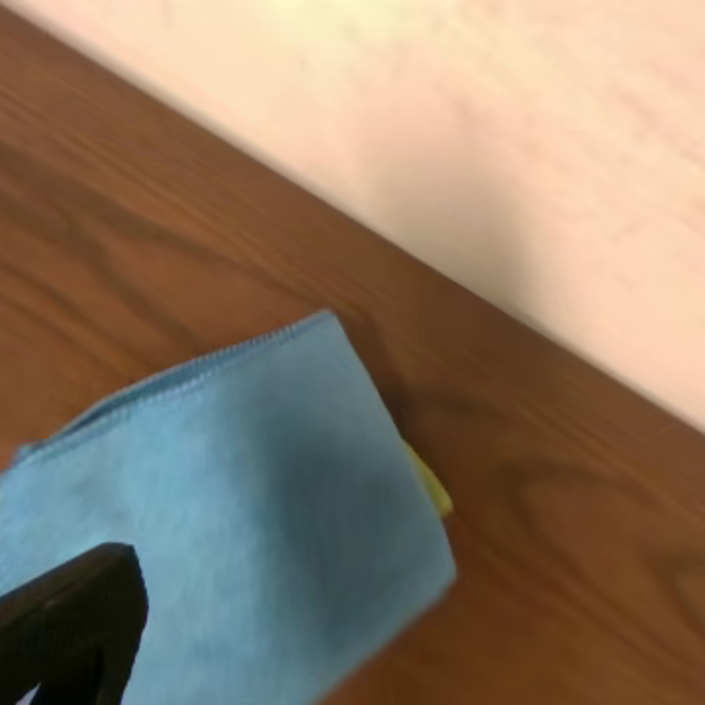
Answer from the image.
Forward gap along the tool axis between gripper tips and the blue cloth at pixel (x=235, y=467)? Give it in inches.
4.7 inches
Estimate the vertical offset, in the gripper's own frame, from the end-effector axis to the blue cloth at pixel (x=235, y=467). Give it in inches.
down by 2.6 inches
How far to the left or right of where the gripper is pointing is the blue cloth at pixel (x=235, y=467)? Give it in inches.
left by 2.8 inches
